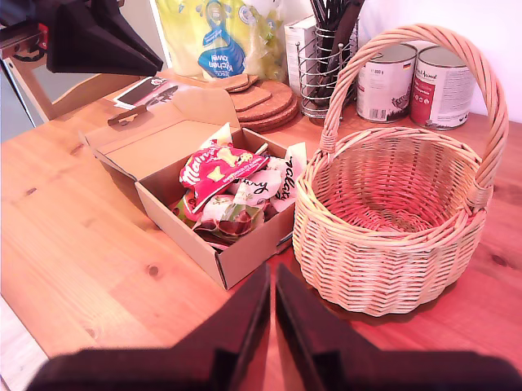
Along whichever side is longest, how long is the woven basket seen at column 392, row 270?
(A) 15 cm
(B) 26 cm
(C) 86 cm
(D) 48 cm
(B) 26 cm

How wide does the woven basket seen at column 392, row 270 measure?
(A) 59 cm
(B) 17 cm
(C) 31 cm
(B) 17 cm

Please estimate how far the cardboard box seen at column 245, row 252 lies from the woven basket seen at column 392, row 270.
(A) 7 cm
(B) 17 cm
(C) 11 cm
(B) 17 cm

